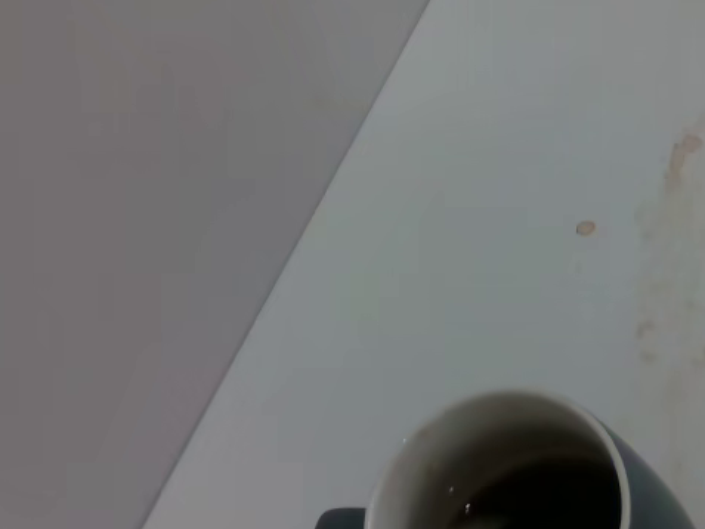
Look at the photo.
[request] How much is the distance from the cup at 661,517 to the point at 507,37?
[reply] 342 millimetres.
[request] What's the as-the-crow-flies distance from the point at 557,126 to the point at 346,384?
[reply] 171 millimetres.
